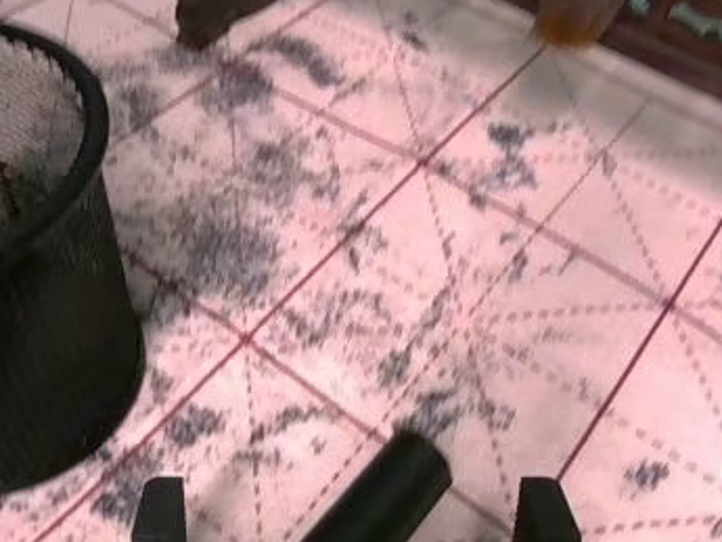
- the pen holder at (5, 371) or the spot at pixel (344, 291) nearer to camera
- The pen holder at (5, 371) is closer to the camera.
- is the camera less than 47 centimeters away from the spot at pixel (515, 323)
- Yes.
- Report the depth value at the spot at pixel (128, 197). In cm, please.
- Roughly 29.6 centimeters from the viewpoint.
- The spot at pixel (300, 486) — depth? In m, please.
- Depth: 0.232 meters.
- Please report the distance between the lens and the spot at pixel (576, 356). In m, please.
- It's roughly 0.265 meters from the lens.
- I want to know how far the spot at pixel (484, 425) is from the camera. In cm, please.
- Its depth is about 24.7 centimeters.
